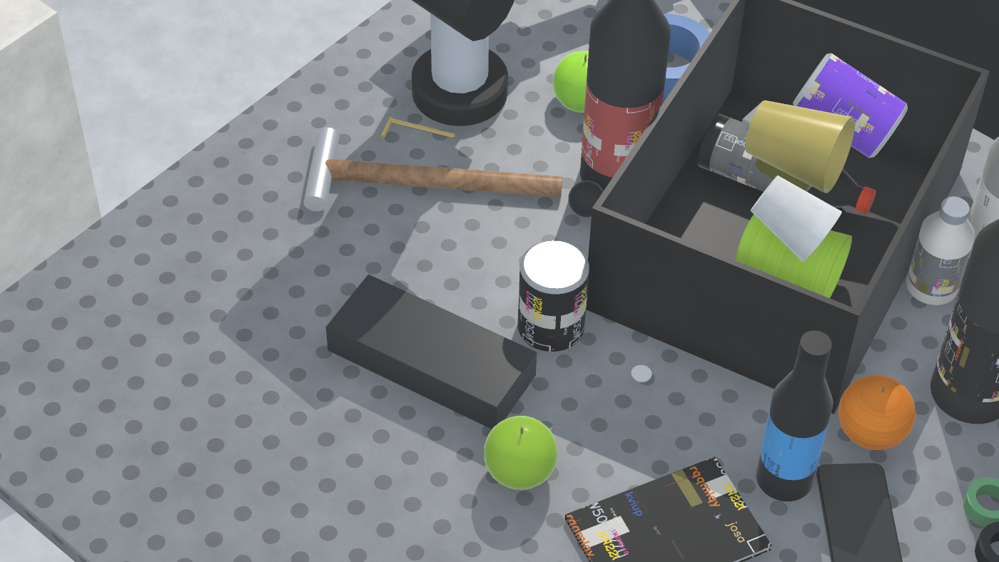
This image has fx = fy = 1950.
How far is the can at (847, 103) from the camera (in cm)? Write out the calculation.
Real size: about 11.0 cm
Edges: (809, 78), (892, 133)
Size in pixels = sqrt((892 - 809)^2 + (133 - 78)^2) = 100 px
Distance = focal length * real size / size in pixels = 1950 * 11.0 / 100 = 214.5 cm
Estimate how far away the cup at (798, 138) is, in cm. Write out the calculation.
Real size: about 7.3 cm
Edges: (787, 173), (809, 109)
Size in pixels = sqrt((809 - 787)^2 + (173 - 109)^2) = 68 px
Distance = focal length * real size / size in pixels = 1950 * 7.3 / 68 = 209.3 cm
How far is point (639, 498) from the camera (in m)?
2.01
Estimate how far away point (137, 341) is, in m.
2.14
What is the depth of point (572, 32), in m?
2.47
